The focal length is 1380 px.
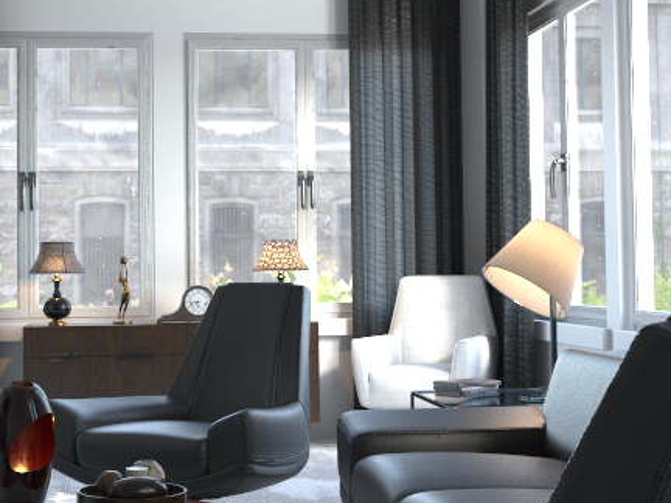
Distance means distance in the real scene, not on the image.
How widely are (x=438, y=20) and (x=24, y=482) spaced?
14.9 ft

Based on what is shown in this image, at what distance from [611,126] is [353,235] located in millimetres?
1836

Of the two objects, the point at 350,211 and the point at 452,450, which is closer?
the point at 452,450

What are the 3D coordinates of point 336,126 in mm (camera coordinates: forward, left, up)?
(7169, -3, 654)

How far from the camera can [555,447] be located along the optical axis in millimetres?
3853

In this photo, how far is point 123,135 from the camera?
7005 mm

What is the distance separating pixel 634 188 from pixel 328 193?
213 cm

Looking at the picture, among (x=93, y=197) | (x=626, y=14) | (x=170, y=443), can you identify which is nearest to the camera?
(x=170, y=443)

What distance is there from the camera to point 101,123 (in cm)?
699

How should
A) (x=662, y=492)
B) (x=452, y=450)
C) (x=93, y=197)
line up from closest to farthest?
(x=662, y=492)
(x=452, y=450)
(x=93, y=197)

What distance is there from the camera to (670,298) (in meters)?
5.14

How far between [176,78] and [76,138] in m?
0.59

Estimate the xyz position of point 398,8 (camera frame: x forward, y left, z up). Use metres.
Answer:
(7.10, -0.32, 1.26)

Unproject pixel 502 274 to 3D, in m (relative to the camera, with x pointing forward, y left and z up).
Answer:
(4.79, -0.58, -0.08)

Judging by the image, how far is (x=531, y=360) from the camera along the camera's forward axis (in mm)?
6374

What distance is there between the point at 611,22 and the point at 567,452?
235cm

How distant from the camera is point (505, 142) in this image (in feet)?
21.7

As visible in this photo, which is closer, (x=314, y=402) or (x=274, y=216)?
(x=314, y=402)

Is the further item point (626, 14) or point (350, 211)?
point (350, 211)

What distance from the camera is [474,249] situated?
7.25m

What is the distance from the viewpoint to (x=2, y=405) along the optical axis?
121 inches

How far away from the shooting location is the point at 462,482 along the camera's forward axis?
11.0ft

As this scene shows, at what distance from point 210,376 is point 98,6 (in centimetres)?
285
